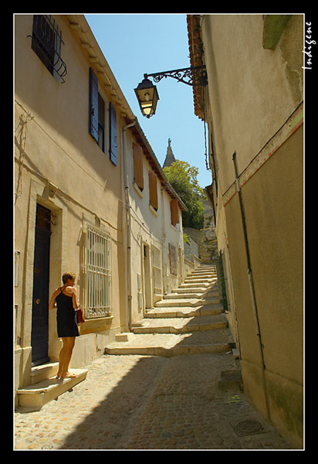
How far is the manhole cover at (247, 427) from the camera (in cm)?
299.3
